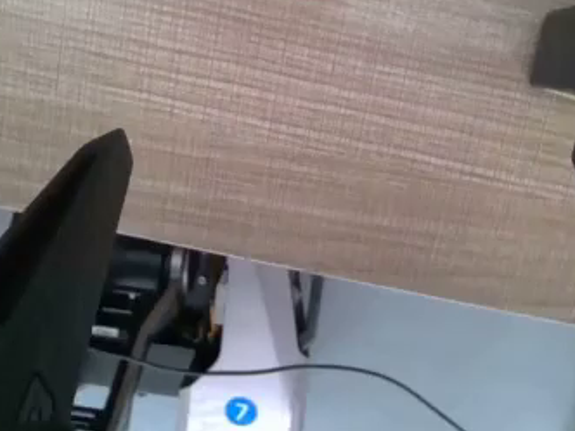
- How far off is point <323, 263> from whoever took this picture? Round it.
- I'd estimate 27 centimeters.
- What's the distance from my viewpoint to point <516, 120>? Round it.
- Around 25 centimeters.
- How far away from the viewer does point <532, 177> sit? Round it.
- It's about 25 centimeters away.
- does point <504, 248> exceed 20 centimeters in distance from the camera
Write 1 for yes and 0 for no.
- 1
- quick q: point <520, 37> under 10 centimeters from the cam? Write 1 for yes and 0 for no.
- 0
